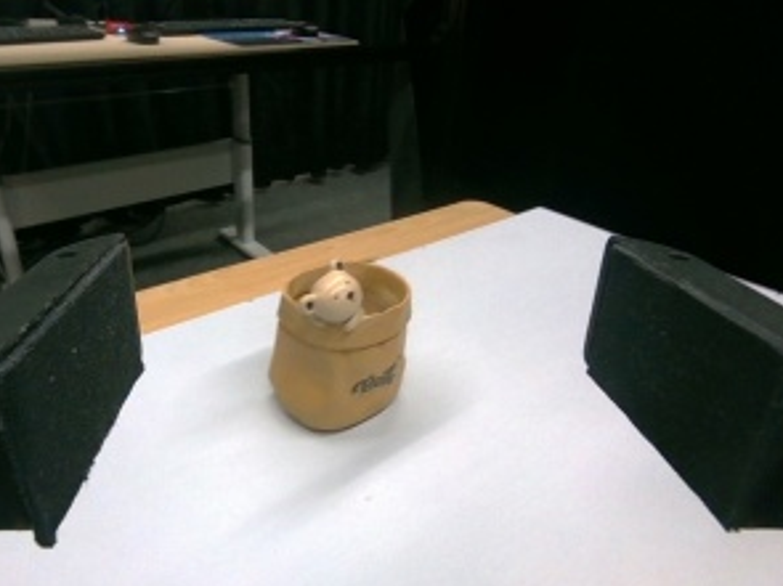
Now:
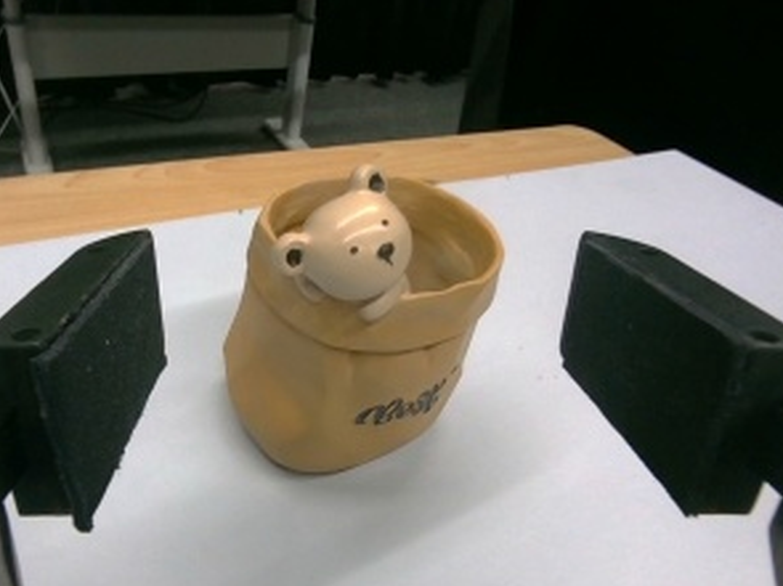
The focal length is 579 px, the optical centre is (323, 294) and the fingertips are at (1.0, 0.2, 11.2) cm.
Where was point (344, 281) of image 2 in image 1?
[334, 313]
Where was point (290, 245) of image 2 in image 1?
[306, 300]
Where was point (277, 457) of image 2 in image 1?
[312, 424]
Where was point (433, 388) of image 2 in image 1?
[390, 368]
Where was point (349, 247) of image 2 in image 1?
[333, 297]
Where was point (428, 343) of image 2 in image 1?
[380, 340]
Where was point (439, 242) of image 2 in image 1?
[377, 292]
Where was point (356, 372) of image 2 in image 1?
[347, 362]
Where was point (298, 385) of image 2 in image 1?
[318, 376]
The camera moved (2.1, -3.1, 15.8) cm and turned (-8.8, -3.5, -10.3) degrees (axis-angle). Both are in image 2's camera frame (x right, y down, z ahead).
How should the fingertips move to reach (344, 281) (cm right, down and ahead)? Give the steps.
Match in image 1: (334, 313)
Lens distortion: small
Corrected for the turn = (334, 313) rotated by (8.8, 3.5, 10.3) degrees = (374, 229)
Parallax in y = 229 - 281 = -52 px
Pixels from centre = 229 - 294 = -65 px
Depth = (focal length * move down - pixels from centre * move ahead) / parallax = (579 * (-3.1) - (-65) * 15.8) / (-52) = (-1794.9 - (-1027)) / (-52) = -767.9 / (-52) = 14.8 cm
Right of the camera = (x - centre x) * depth / focal length = (344 - 323) * 14.8 / 579 = 0.5 cm
Down from the camera = (y - centre y) * depth / focal length = (281 - 294) * 14.8 / 579 = -0.3 cm
Offset = (right, down, depth) - fingertips = (0.5, -0.3, 14.8) - (1.0, 0.2, 11.2) = (-0.5, -0.5, 3.6) cm
Would the fingertips close on that exact spot? no
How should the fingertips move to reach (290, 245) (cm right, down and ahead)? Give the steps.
Match in image 1: (306, 300)
Lens distortion: small
Corrected for the turn = (306, 300) rotated by (8.8, 3.5, 10.3) degrees = (349, 211)
Parallax in x = 349 - 290 = 59 px
Pixels from centre = 349 - 323 = 26 px
Depth = (focal length * move right - pixels from centre * move ahead) / parallax = (579 * 2.1 - 26 * 15.8) / 59 = (1215.9 - 410.8) / 59 = 805.1 / 59 = 13.6 cm
Right of the camera = (x - centre x) * depth / focal length = (290 - 323) * 13.6 / 579 = -0.8 cm
Down from the camera = (y - centre y) * depth / focal length = (245 - 294) * 13.6 / 579 = -1.2 cm
Offset = (right, down, depth) - fingertips = (-0.8, -1.2, 13.6) - (1.0, 0.2, 11.2) = (-1.8, -1.4, 2.4) cm
Would the fingertips close on that exact spot? no
